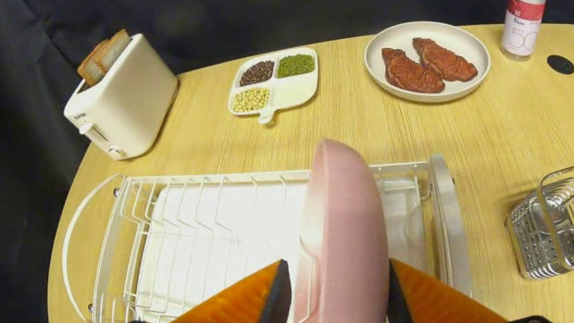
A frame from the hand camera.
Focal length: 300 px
Seen from the camera, pixel x=208, y=165 lies further off than pixel x=393, y=88 by about 5.7 centimetres.
Pixel x=499, y=277 and pixel x=390, y=245 are 12.1 centimetres apart.
The Euclidean distance from pixel x=452, y=21 to pixel x=393, y=88 measures 29.8 centimetres.
Measured point to point, pixel x=208, y=165 and pixel x=243, y=233 are 13.9 centimetres apart.
Between pixel x=452, y=21 and pixel x=243, y=233, the lens is nearest to pixel x=243, y=233.
In this image, the depth of pixel x=160, y=135 is roughly 50.5 centimetres.
The photo places pixel x=499, y=277 at a depth of 22.2 centimetres.
From the lens, pixel x=390, y=245 is about 27.5 centimetres away.
